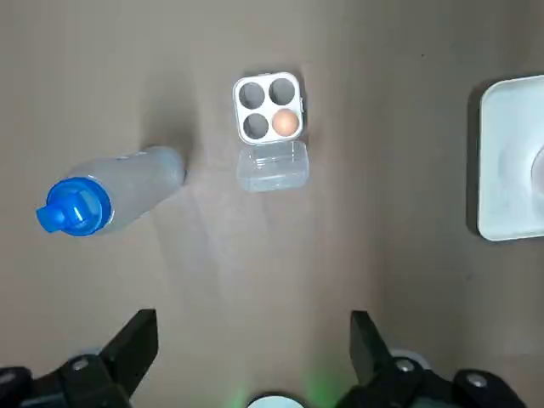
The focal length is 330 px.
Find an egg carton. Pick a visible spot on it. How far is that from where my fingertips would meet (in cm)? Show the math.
Where the fingertips would meet: pixel (255, 315), depth ≈ 15.6 cm
Egg carton: pixel (261, 95), depth ≈ 51.6 cm
Forward = object depth − fingertip depth = 51.6 − 15.6 = 36.0 cm
Right of the fingertips ≈ -1.1 cm
Down from the fingertips ≈ -22.8 cm
Distance = √(forward² + right² + down²) = √(36.0² + (-1.1)² + (-22.8)²) = 42.6 cm
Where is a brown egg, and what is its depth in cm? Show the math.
Pixel: (286, 121)
Edges: (276, 113), (294, 131)
Apparent span = √((294 − 276)² + (131 − 113)²) = 25 px
Real span ≈ 3.8 cm
Depth = focal length × real span ÷ apparent span = 330 × 3.8 ÷ 25 = 50.2 cm
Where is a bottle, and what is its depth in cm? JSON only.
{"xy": [104, 193], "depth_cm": 34.3}
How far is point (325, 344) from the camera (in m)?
0.65
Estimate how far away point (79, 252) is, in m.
0.62
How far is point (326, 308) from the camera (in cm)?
63.0
